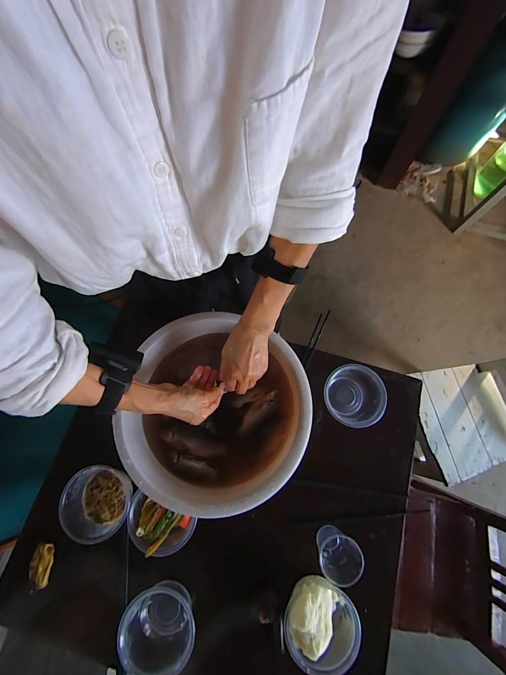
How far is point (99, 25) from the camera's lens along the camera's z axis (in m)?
0.130

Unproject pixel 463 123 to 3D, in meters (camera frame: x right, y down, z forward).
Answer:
(0.986, -1.001, 1.229)

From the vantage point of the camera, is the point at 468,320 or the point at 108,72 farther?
the point at 468,320

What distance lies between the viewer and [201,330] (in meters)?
0.491

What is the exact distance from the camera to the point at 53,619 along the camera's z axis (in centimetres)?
46.5

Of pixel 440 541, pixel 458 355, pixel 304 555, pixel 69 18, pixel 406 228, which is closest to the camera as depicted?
pixel 69 18

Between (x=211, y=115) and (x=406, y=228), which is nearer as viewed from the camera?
(x=211, y=115)

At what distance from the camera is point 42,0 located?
0.384 feet

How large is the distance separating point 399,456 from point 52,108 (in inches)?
25.91

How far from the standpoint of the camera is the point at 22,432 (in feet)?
2.375

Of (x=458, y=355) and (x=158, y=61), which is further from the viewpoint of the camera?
(x=458, y=355)

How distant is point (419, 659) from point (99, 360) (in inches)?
59.62

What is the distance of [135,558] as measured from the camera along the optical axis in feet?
1.738

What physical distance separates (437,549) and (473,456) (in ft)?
0.924

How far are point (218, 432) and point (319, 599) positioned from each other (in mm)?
295

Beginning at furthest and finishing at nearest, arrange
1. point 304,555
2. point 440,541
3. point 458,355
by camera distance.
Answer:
point 458,355, point 440,541, point 304,555

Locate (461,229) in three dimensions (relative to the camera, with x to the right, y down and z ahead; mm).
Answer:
(1083, -562, 1366)

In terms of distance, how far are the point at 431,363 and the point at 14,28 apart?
1.435 metres

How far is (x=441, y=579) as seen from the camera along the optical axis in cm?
69.9

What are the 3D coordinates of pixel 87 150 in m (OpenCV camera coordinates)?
(-0.095, -0.108, 0.151)

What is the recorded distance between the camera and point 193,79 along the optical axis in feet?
0.506

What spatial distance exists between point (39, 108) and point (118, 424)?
0.400 m

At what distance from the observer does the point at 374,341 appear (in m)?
1.230
